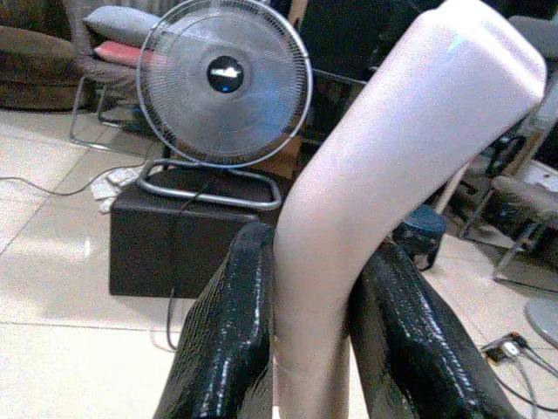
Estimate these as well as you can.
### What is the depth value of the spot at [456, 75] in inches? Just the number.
2.4

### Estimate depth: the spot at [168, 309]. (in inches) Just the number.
37.5

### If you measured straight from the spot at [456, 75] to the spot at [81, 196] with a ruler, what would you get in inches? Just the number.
56.6

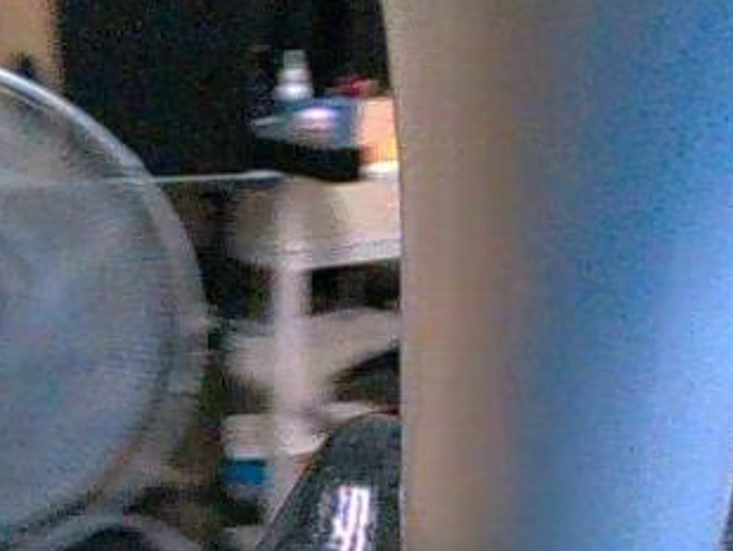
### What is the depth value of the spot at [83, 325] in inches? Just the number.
33.1

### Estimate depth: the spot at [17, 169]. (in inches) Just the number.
33.2

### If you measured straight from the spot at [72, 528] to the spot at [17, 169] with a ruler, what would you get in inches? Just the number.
12.2

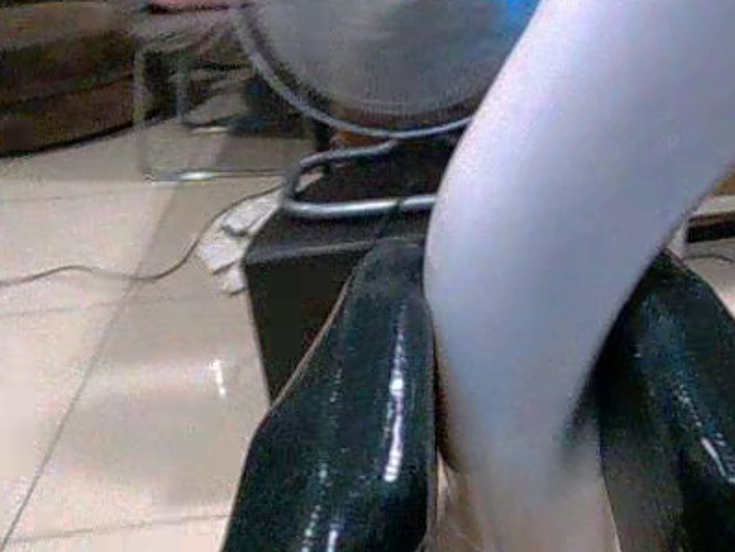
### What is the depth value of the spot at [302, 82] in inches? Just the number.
36.1

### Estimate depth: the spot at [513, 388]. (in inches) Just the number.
2.9

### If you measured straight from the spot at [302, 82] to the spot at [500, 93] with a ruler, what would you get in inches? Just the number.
34.6

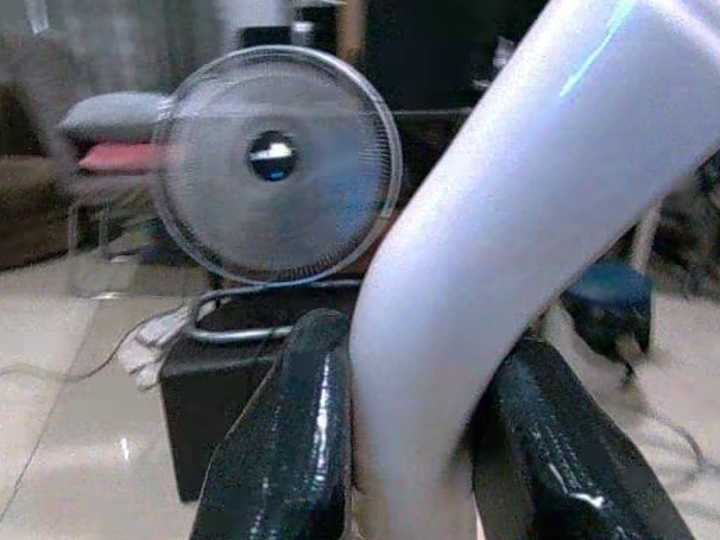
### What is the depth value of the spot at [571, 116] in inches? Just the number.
2.5

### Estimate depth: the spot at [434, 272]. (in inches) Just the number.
2.9

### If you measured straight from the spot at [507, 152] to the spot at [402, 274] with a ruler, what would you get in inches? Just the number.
0.9

